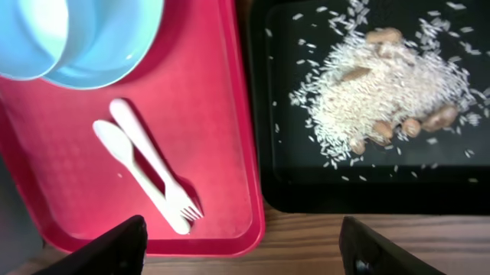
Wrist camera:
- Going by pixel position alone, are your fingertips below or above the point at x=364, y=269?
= above
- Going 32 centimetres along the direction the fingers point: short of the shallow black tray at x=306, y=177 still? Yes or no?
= no
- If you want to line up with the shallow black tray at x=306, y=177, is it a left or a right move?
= right
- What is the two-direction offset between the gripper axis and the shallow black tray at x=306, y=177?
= right 6.3 centimetres, down 7.0 centimetres
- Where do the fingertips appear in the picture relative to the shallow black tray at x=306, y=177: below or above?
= below
